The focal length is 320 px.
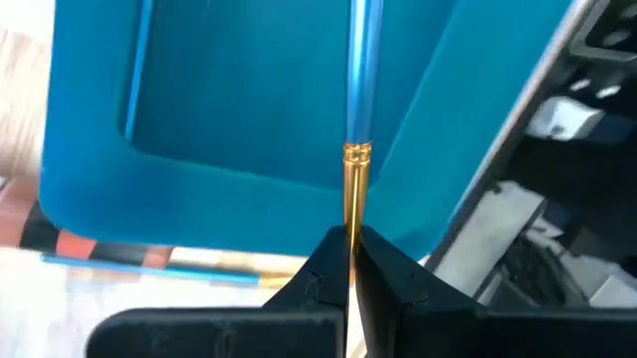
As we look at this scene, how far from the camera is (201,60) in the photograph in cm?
16.2

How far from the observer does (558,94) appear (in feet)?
0.838

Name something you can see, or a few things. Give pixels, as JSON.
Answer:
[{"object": "thin brush", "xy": [362, 70]}]

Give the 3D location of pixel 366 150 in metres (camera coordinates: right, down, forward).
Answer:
(0.012, -0.009, 0.088)

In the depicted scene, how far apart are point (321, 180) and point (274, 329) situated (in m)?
0.187

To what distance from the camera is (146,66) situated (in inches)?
6.12

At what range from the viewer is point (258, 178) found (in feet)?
0.667

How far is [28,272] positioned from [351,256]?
201 mm

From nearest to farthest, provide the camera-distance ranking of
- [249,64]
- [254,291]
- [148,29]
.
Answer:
[148,29]
[249,64]
[254,291]

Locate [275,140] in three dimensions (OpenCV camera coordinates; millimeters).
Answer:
(-28, -25, 196)

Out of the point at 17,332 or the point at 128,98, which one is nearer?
the point at 128,98

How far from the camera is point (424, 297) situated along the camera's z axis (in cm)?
6.1

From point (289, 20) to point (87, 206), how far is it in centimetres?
12.7

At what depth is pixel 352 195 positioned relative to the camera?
0.308ft

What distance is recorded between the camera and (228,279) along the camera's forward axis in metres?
0.233

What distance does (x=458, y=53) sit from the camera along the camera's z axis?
0.190 metres

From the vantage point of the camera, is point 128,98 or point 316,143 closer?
point 128,98

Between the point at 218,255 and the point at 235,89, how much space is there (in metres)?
0.113
